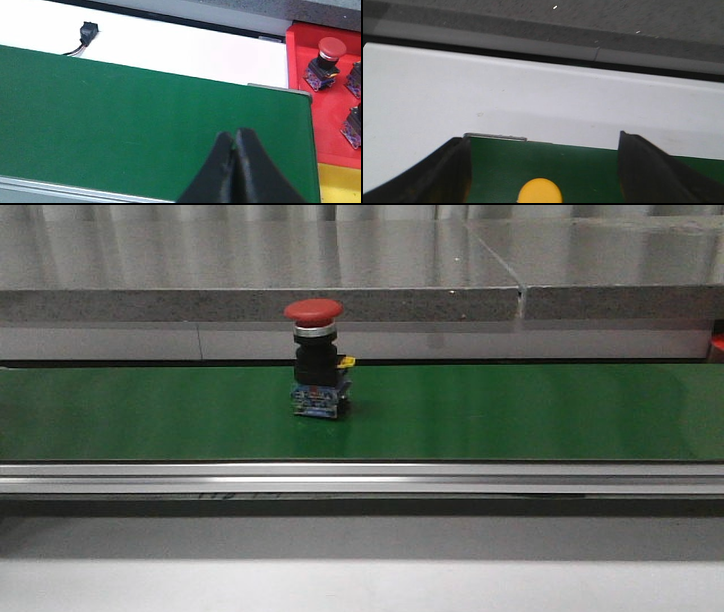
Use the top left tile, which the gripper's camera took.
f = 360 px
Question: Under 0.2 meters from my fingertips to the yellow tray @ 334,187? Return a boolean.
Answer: false

